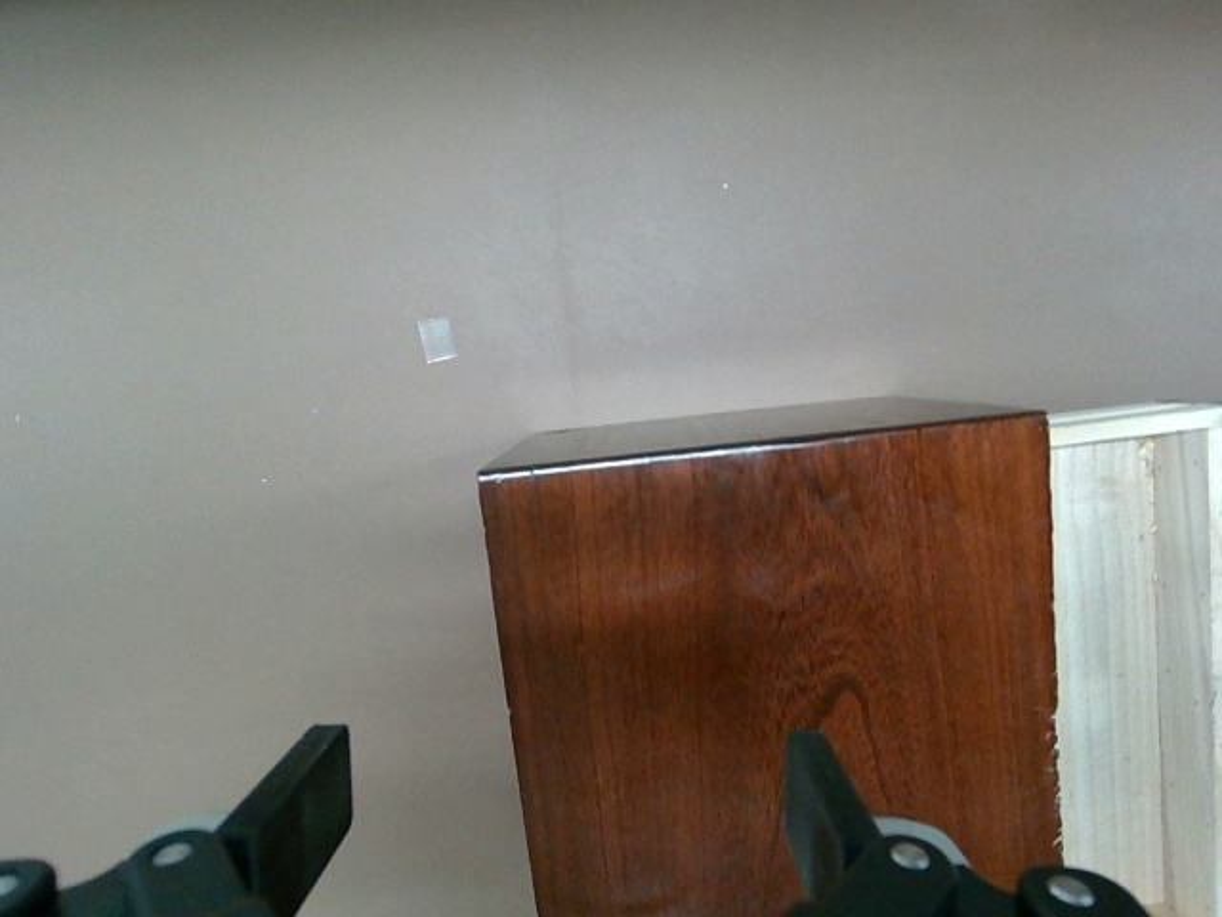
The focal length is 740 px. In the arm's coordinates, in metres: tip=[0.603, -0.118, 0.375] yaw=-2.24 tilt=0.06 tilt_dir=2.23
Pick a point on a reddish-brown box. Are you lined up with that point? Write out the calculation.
Reddish-brown box: at (764, 631)
Going straight down, the gripper lands at: (599, 550)
Error right in the image ~ 0.074 m
Error up in the image ~ -0.039 m
Image right, in the arm's axes = (cos(yaw), sin(yaw)) = (cos(-2.24), sin(-2.24)) = (-0.620, -0.784)
Image up, in the arm's axes = (-sin(yaw), cos(yaw)) = (0.784, -0.620)
Move = error right * image right + error up * image up = 0.074 * (-0.620, -0.784) + (-0.039) * (0.784, -0.620) = (-0.076, -0.034) m
New position = tip + move = (0.603, -0.118) + (-0.076, -0.034) = (0.527, -0.152) m
Length of the move = sqrt((-0.076)**2 + (-0.034)**2) = 0.083 m
Lined up (within 0.02 m)? 0.083 >= 0.02, so no
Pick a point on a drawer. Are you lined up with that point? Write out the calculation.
Drawer: at (1137, 650)
Going straight down, the gripper lands at: (599, 550)
Error right in the image ~ 0.312 m
Error up in the image ~ -0.093 m
Image right, in the arm's axes = (cos(yaw), sin(yaw)) = (cos(-2.24), sin(-2.24)) = (-0.620, -0.784)
Image up, in the arm's axes = (-sin(yaw), cos(yaw)) = (0.784, -0.620)
Move = error right * image right + error up * image up = 0.312 * (-0.620, -0.784) + (-0.093) * (0.784, -0.620) = (-0.266, -0.187) m
New position = tip + move = (0.603, -0.118) + (-0.266, -0.187) = (0.337, -0.305) m
Length of the move = sqrt((-0.266)**2 + (-0.187)**2) = 0.325 m
Lined up (within 0.02 m)? 0.325 >= 0.02, so no
